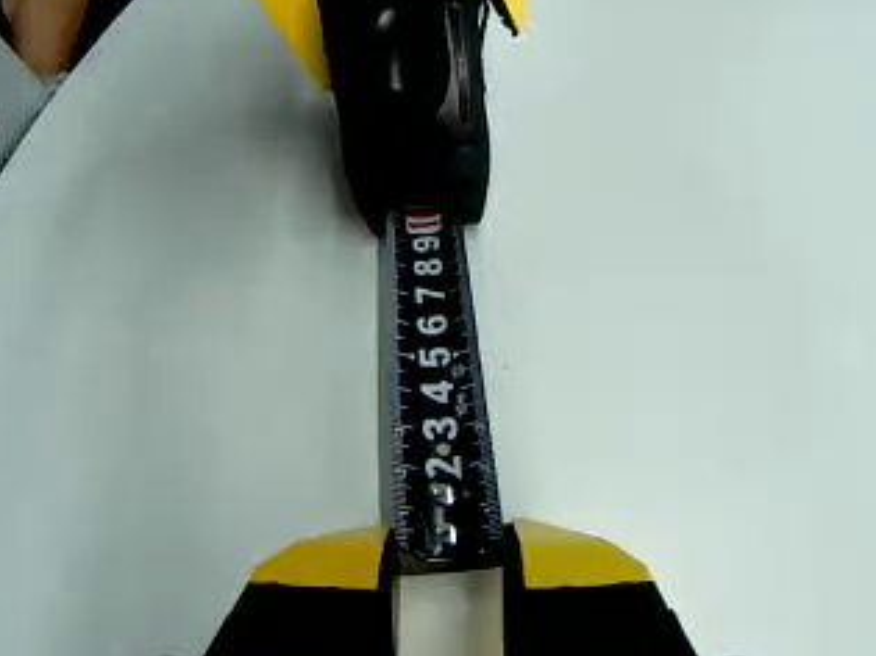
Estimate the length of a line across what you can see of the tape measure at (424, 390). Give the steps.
Real size ≈ 2.2 cm
Edge pixels: (388, 396), (482, 383)
Size in pixels = √((482 − 388)² + (396 − 383)²) = 95 px
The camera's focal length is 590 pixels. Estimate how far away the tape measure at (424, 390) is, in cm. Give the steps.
Distance from the camera = focal length × real size / size in pixels = 590 × 2.2 / 95 = 13.7 cm
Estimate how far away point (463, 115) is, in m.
0.164
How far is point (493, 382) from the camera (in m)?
0.151
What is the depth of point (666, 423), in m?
0.137
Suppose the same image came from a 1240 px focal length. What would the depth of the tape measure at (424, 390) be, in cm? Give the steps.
Distance from the camera = focal length × real size / size in pixels = 1240 × 2.2 / 95 = 28.7 cm
